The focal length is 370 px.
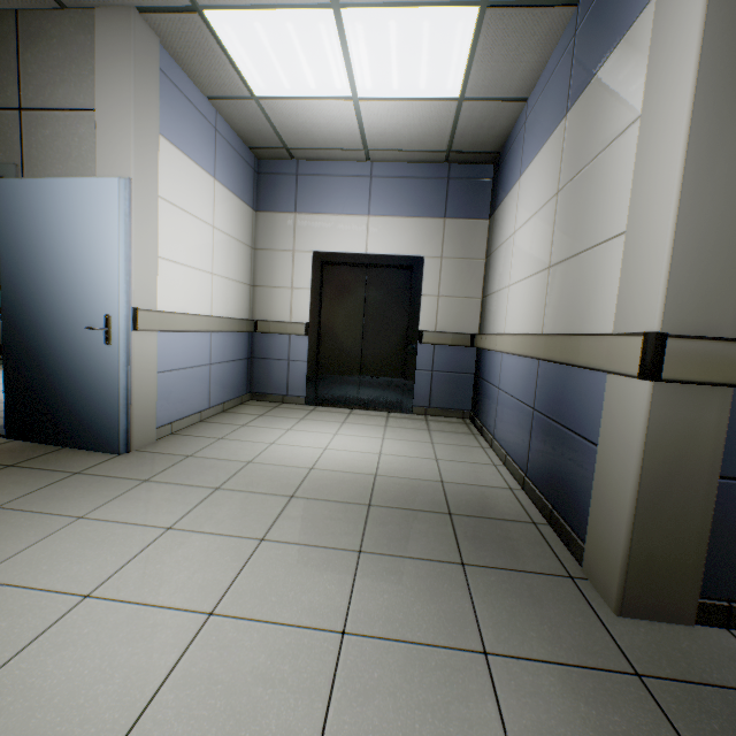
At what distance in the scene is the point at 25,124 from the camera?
2.84m

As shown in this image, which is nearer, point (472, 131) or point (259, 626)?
point (259, 626)

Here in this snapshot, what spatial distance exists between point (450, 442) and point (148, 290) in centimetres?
311

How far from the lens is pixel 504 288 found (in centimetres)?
372

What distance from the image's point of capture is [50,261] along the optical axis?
2.76 metres

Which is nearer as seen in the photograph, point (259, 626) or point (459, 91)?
point (259, 626)

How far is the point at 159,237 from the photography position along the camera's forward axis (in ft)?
10.3

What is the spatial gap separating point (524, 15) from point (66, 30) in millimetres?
3325

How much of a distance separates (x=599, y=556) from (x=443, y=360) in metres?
3.44

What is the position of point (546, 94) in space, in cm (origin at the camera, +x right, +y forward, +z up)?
(140, 287, 213)

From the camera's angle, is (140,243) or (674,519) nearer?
(674,519)

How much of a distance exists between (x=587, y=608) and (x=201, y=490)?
7.09ft

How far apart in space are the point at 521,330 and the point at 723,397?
1.74m

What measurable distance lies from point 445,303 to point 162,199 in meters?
3.33

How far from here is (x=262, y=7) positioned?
2594 mm

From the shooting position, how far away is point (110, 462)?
2.71 m

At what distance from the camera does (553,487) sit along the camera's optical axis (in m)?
2.22

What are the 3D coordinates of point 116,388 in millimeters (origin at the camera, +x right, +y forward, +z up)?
(-1875, 2746, -150)

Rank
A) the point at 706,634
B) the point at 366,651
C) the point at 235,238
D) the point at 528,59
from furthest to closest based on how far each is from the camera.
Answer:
the point at 235,238 → the point at 528,59 → the point at 706,634 → the point at 366,651

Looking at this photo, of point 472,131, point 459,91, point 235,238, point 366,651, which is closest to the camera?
point 366,651

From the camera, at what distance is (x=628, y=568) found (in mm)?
1475

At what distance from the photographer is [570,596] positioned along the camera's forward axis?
160 centimetres

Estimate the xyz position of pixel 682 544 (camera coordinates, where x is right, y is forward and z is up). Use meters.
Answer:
(1.24, 1.45, -0.69)
